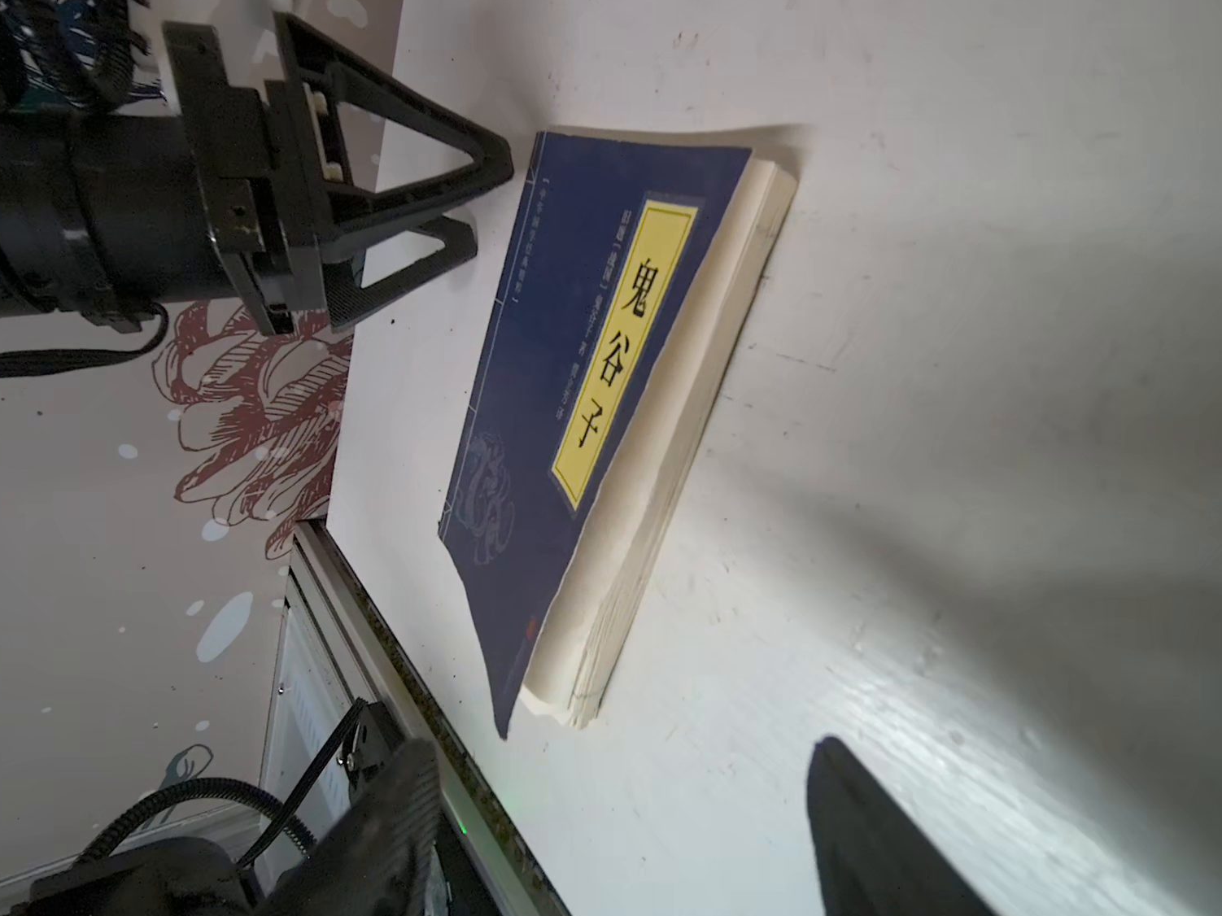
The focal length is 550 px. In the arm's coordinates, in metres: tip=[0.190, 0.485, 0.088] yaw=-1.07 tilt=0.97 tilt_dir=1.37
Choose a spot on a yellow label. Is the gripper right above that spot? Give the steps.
Yellow label: pixel (661, 233)
Spot straight below the gripper: (826, 673)
Offset right in the picture ≈ -0.037 m
Offset up in the picture ≈ 0.118 m
Picture right, in the arm's axes = (cos(yaw), sin(yaw)) = (cos(-1.07), sin(-1.07)) = (0.480, -0.877)
Picture up, in the arm's axes = (-sin(yaw), cos(yaw)) = (0.877, 0.480)
Move = offset right · picture right + offset up · picture up = -0.037 · (0.480, -0.877) + 0.118 · (0.877, 0.480) = (0.086, 0.089) m
New position = tip + move = (0.190, 0.485) + (0.086, 0.089) = (0.276, 0.574) m
Length of the move = √(0.086² + 0.089²) = 0.124 m
Lined up (within 0.02 m)? 0.124 ≥ 0.02, so no
